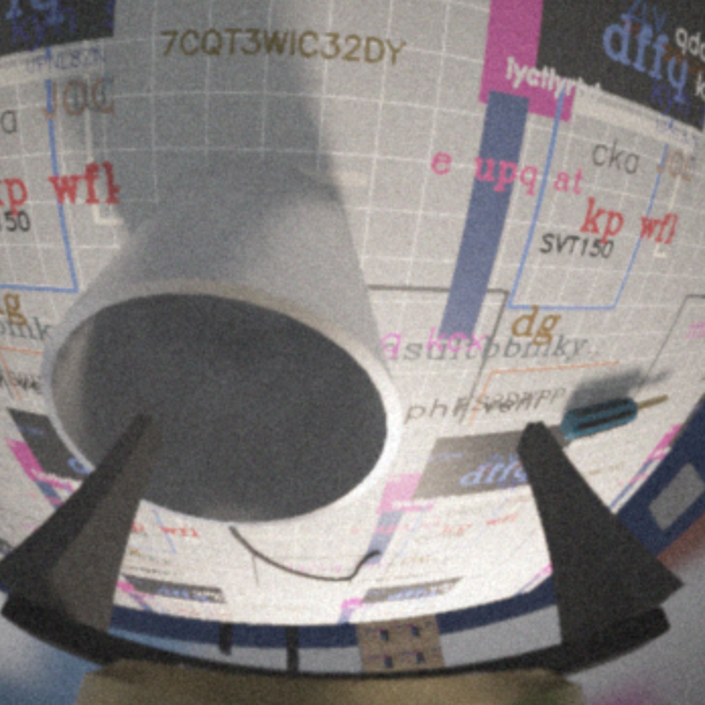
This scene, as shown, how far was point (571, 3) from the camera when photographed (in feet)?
0.346

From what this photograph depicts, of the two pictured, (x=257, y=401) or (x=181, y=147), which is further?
(x=257, y=401)

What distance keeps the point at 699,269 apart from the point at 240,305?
28.4 centimetres

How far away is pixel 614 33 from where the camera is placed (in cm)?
11.3

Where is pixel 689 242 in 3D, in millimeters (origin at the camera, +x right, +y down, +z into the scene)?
(210, -55, 188)

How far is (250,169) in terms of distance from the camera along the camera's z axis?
4.88 inches

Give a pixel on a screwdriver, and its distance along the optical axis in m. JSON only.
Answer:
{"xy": [604, 417], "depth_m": 0.248}

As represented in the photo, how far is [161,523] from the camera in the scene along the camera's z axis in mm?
302

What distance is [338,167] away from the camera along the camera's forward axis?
0.473ft

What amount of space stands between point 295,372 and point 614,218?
172mm

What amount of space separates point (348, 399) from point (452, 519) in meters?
0.257

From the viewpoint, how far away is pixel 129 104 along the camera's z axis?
0.383 feet

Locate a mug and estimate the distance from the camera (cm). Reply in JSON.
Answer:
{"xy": [232, 364], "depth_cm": 17.3}

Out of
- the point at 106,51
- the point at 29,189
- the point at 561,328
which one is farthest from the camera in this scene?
the point at 561,328

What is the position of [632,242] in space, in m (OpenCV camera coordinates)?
(0.154, -0.052, 0.182)

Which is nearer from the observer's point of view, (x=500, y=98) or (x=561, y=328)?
(x=500, y=98)

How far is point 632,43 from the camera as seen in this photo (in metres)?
0.116

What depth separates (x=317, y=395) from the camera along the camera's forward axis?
150mm

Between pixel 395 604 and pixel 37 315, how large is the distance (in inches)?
21.21
